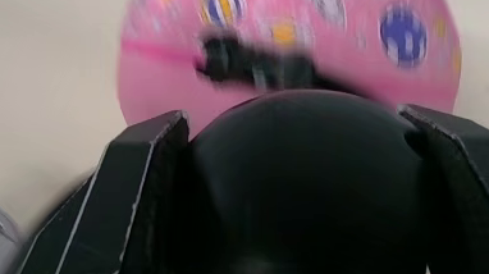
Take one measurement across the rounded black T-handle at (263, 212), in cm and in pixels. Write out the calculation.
Actual span ≈ 3.8 cm
Endpoints: (176, 205), (425, 225)
Span in the image = √((425 − 176)² + (225 − 205)²) = 250 px
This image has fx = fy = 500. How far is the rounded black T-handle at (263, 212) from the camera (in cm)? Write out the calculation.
Distance = focal length × actual span ÷ span in the image = 500 × 3.8 ÷ 250 = 7.6 cm
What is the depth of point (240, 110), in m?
0.088
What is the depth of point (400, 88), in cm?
21.9
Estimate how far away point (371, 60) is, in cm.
21.2
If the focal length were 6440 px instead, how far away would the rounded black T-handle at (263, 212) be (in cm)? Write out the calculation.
Distance = focal length × actual span ÷ span in the image = 6440 × 3.8 ÷ 250 = 97.9 cm
